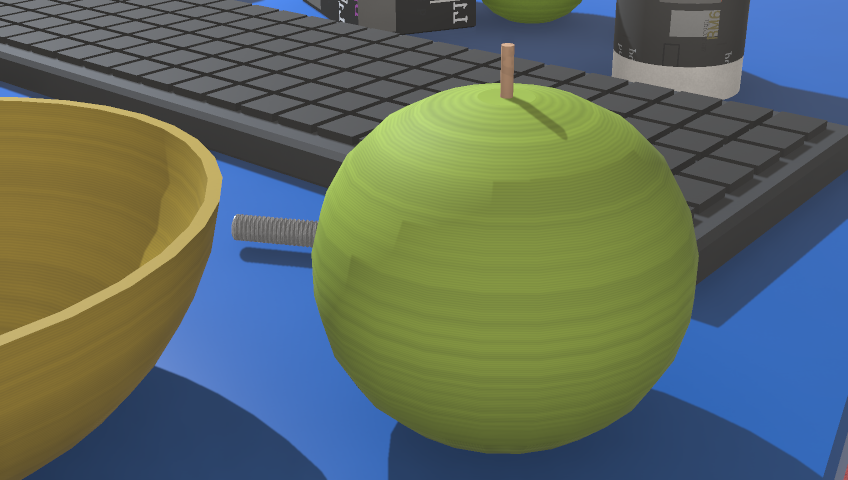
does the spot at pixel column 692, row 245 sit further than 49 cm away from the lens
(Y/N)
N.
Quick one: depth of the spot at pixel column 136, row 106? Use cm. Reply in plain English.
From the viewpoint of this photo, the spot at pixel column 136, row 106 is 41.3 cm away.
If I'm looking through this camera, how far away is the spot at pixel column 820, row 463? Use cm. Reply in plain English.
The spot at pixel column 820, row 463 is at a depth of 22.4 cm.
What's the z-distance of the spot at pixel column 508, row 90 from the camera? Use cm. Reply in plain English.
The spot at pixel column 508, row 90 sits 21.0 cm from the camera.
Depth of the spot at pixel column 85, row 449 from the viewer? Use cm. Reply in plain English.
From the viewpoint of this photo, the spot at pixel column 85, row 449 is 23.0 cm away.
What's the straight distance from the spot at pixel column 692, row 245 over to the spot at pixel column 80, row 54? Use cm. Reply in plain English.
A straight line from the spot at pixel column 692, row 245 to the spot at pixel column 80, row 54 would be 31.8 cm long.
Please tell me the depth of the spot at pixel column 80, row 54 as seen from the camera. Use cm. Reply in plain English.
The spot at pixel column 80, row 54 is at a depth of 45.1 cm.
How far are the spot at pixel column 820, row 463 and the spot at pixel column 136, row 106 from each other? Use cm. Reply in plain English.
The spot at pixel column 820, row 463 and the spot at pixel column 136, row 106 are 28.5 cm apart.
